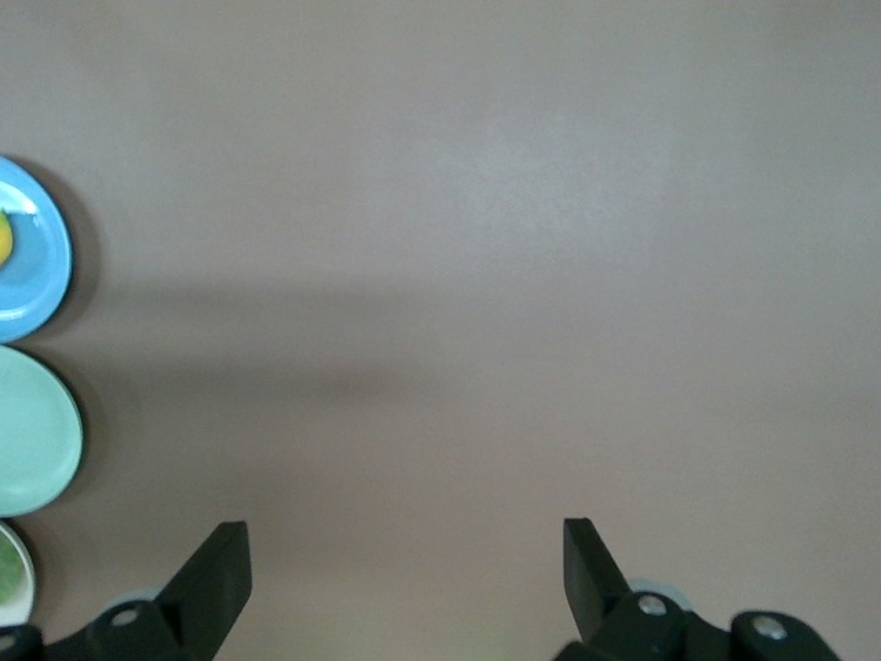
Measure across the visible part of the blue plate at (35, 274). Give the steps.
True size: about 15.2 cm
Edge pixels: (35, 182), (35, 329)
Size in pixels = 329 - 182 = 147 px
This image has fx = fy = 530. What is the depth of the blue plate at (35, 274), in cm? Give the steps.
Depth = focal length * true size / size in pixels = 530 * 15.2 / 147 = 54.8 cm
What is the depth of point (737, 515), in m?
0.632
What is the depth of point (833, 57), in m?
0.541
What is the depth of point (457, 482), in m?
0.618
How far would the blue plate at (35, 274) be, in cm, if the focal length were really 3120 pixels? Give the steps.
Depth = focal length * true size / size in pixels = 3120 * 15.2 / 147 = 322.6 cm
